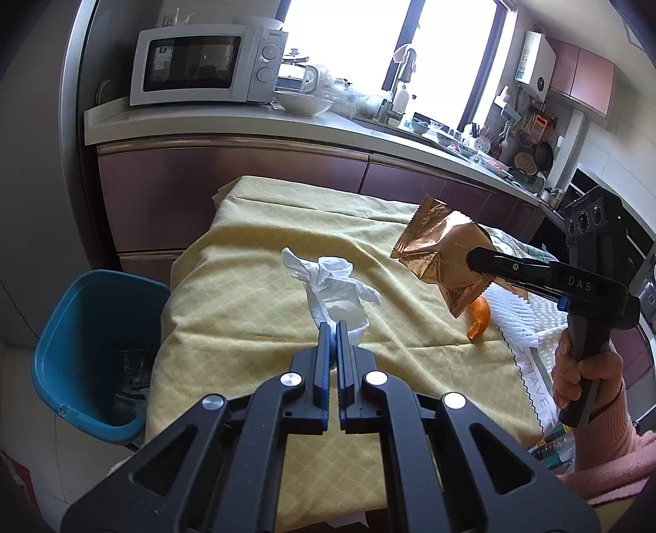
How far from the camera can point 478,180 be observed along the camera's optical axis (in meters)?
0.855

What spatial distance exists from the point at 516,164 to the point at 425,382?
86.07 inches

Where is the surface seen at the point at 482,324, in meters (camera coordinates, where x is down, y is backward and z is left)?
(0.068, -0.246, -0.174)

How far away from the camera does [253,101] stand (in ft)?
2.065

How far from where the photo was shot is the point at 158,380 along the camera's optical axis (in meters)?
0.137

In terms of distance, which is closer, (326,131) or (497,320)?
(497,320)

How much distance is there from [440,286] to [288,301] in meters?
0.134

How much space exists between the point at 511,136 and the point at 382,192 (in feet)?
5.182

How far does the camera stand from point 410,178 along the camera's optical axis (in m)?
0.739

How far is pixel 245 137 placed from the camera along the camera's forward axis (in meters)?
0.498

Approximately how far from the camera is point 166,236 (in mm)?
582

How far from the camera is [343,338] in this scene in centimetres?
11.0

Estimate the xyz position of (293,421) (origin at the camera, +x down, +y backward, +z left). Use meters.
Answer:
(0.048, -0.067, 0.011)

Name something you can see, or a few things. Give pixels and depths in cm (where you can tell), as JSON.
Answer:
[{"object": "quilted yellow cloth", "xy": [254, 311], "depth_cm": 20.9}, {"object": "crumpled white tissue", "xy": [336, 291], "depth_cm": 14.9}, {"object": "white microwave", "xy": [204, 63]}, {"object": "blue bin", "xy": [53, 361]}]

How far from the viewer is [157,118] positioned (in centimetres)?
37.9

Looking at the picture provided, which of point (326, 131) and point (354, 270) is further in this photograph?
point (326, 131)

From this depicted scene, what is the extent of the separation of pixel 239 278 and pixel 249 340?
7.1cm
